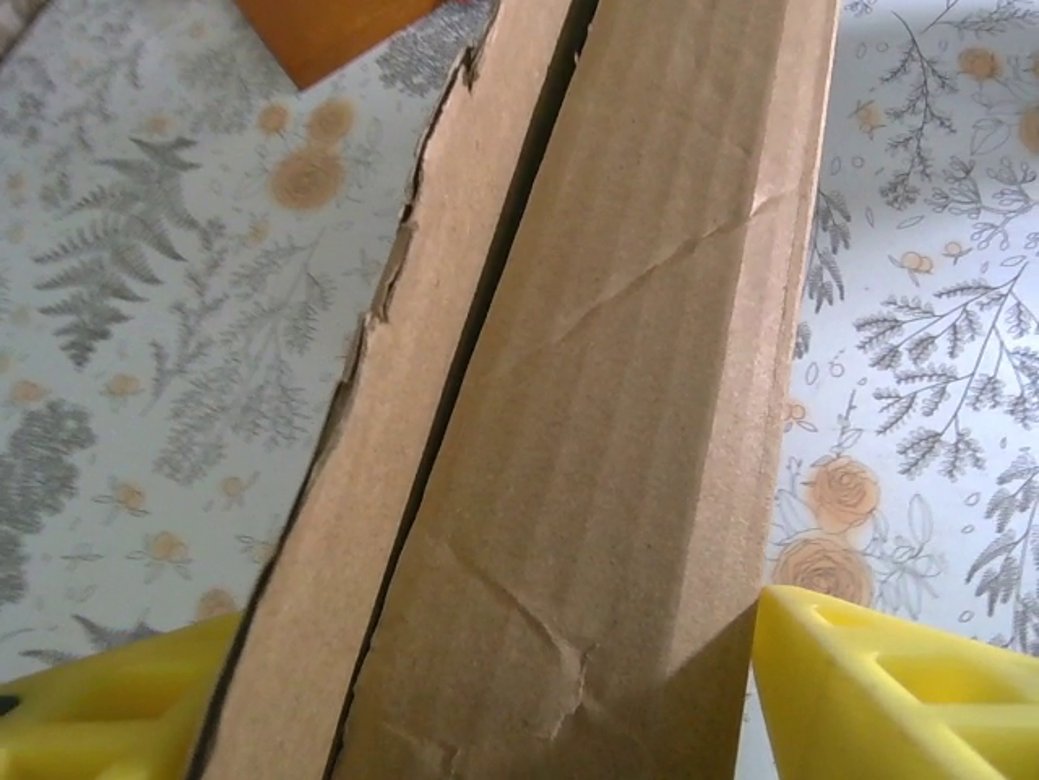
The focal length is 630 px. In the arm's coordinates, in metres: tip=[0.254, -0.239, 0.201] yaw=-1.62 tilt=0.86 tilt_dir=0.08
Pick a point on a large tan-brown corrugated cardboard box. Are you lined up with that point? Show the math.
Large tan-brown corrugated cardboard box: pixel (517, 589)
Going straight down, the gripper lands at: (537, 622)
Gap right in the picture ≈ -0.001 m
Gap up in the picture ≈ 0.004 m
Picture right, in the arm's axes = (cos(yaw), sin(yaw)) = (cos(-1.62), sin(-1.62)) = (-0.049, -0.999)
Picture up, in the arm's axes = (-sin(yaw), cos(yaw)) = (0.999, -0.049)
Move = gap right × picture right + gap up × picture up = -0.001 × (-0.049, -0.999) + 0.004 × (0.999, -0.049) = (0.004, 0.001) m
Target = tip + move = (0.254, -0.239) + (0.004, 0.001) = (0.258, -0.238) m
Distance to move = √(0.004² + 0.001²) = 0.004 m
Lined up (within 0.02 m)? 0.004 < 0.02, so yes
